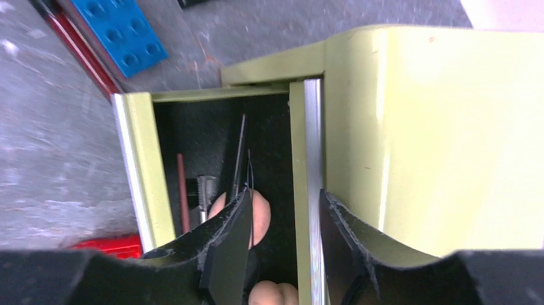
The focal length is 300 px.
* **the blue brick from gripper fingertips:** 0.153 meters
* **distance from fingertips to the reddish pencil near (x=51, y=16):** 0.190 meters
